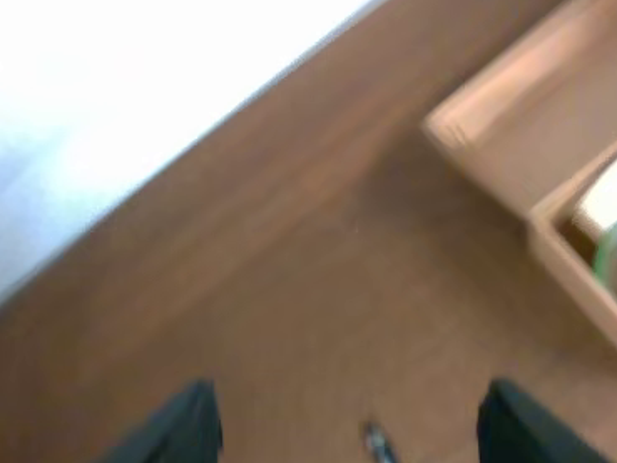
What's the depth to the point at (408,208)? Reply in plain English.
In camera coordinates, the point at (408,208) has a depth of 47.1 cm.
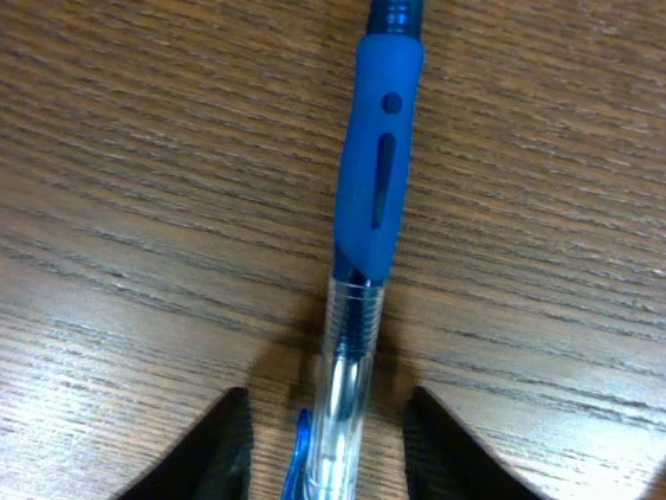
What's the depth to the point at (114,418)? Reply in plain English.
In camera coordinates, the point at (114,418) has a depth of 10.1 cm.
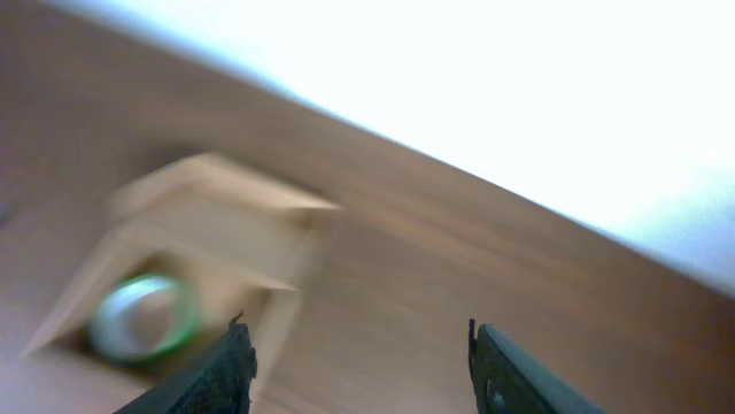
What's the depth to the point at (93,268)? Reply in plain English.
In camera coordinates, the point at (93,268) has a depth of 37.0 cm.
